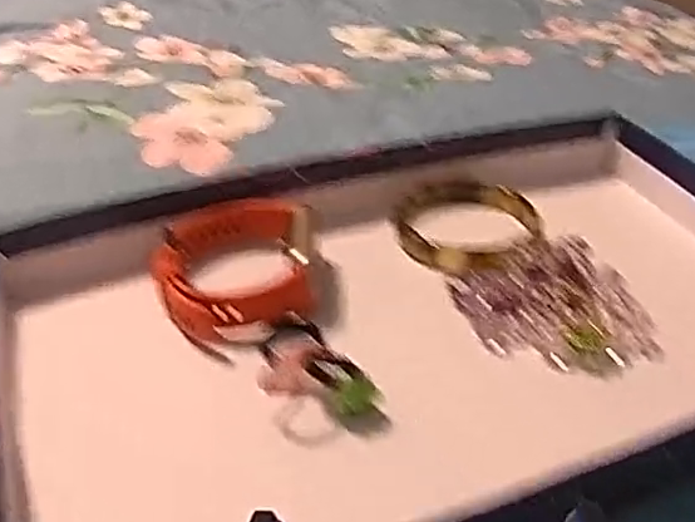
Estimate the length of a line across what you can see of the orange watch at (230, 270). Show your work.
Actual size ≈ 5.7 cm
Opposite edges: (160, 291), (314, 245)
Size in pixels = √((314 - 160)² + (291 - 245)²) = 161 px
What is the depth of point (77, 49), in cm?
67.8
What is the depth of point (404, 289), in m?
0.295
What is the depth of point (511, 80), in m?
0.716
